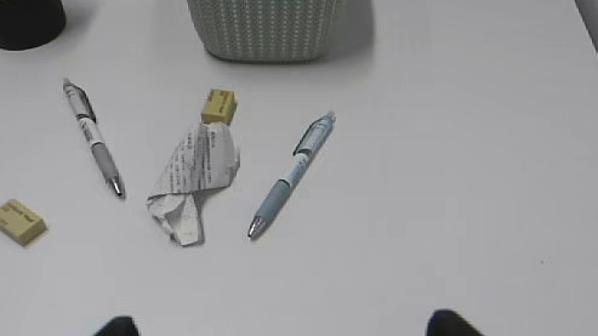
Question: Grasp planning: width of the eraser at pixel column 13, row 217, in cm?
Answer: 2.1 centimeters.

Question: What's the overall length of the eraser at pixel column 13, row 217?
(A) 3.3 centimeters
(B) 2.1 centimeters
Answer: (A) 3.3 centimeters

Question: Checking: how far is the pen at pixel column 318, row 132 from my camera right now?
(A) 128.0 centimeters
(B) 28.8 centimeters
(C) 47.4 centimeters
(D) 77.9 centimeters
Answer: (C) 47.4 centimeters

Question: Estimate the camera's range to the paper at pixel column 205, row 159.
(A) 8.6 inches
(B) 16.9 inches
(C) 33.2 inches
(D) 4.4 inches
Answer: (B) 16.9 inches

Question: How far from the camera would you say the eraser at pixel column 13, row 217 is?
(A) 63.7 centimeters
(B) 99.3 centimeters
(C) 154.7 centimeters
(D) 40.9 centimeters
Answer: (D) 40.9 centimeters

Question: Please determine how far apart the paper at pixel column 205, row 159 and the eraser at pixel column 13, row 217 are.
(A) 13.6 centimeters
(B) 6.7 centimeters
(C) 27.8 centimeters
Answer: (A) 13.6 centimeters

